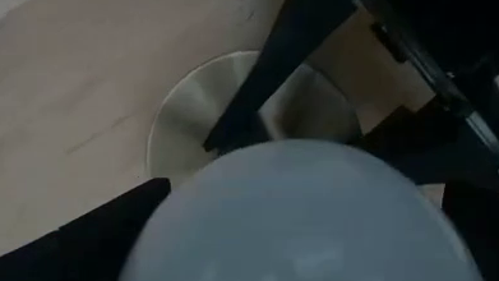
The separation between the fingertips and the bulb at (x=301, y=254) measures 4.3 centimetres.
